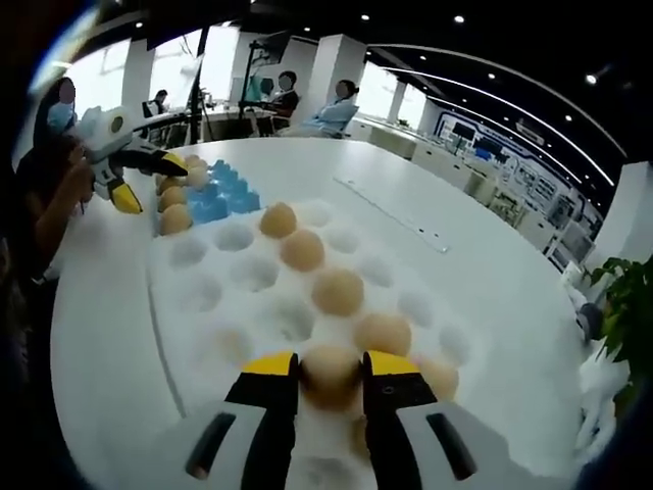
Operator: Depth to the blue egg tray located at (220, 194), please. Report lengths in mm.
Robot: It's roughly 273 mm from the lens.
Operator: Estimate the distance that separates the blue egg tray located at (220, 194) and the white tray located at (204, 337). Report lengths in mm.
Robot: Just about 219 mm.
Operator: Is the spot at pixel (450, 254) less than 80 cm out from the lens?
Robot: Yes.
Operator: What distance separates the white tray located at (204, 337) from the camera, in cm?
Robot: The white tray located at (204, 337) sits about 12.3 cm away.
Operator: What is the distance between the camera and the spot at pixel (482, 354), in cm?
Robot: It's about 15.0 cm away.
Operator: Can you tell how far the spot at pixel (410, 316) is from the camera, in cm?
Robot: 17.4 cm or so.
